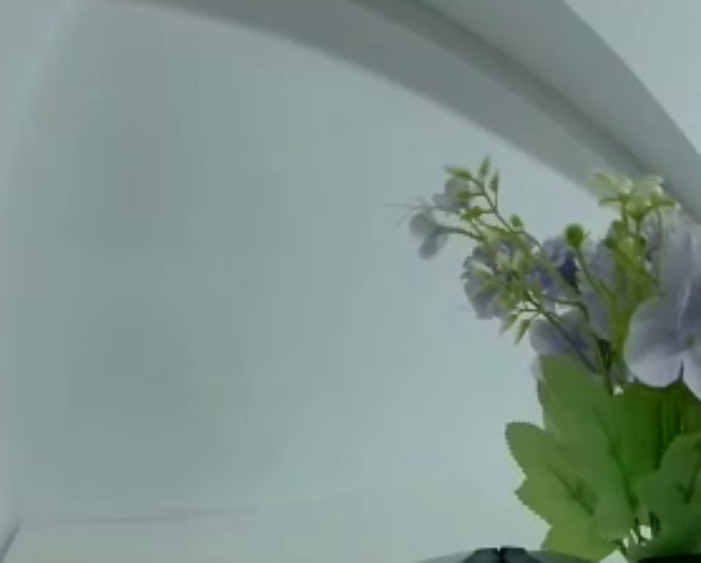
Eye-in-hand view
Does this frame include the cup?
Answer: No.
Depth comparison between the point at [255, 363] and the point at [476, 69]: which is farther?
Answer: The point at [476, 69].
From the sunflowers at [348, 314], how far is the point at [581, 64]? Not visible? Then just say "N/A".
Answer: N/A
Can the camera see the flowers right now?
Answer: Yes.
